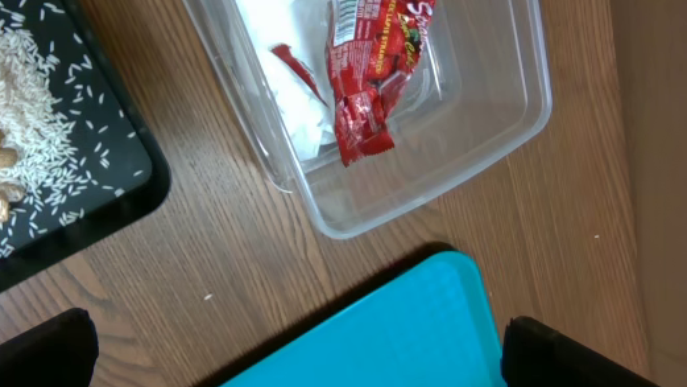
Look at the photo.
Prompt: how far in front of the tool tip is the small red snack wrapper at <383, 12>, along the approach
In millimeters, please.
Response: 216

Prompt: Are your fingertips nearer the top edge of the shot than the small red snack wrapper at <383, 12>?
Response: no

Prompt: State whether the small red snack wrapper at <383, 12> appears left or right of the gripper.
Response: right

